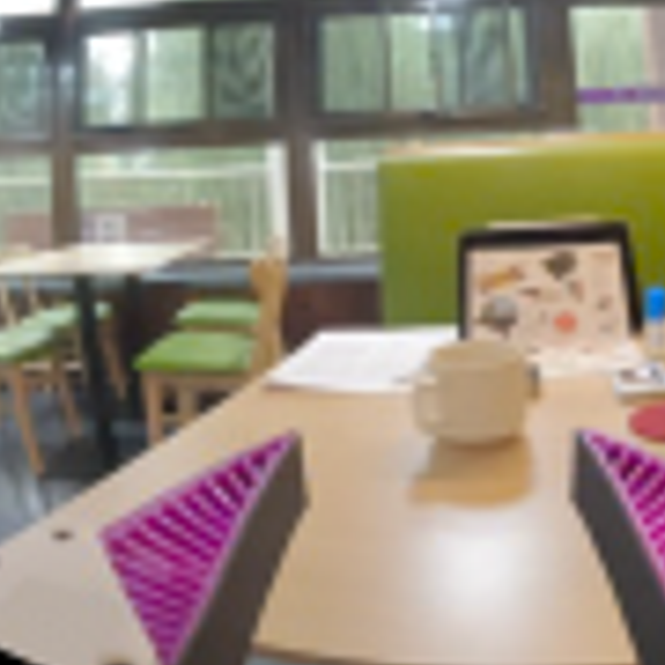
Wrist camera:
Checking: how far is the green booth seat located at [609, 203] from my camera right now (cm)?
About 127.9 cm
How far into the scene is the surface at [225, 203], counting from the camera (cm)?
About 317.6 cm
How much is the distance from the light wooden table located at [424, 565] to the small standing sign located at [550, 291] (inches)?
About 22.5 in
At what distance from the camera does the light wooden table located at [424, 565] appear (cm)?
About 35.3 cm
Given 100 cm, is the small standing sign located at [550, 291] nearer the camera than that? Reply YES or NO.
YES
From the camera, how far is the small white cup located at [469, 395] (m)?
About 0.491 m
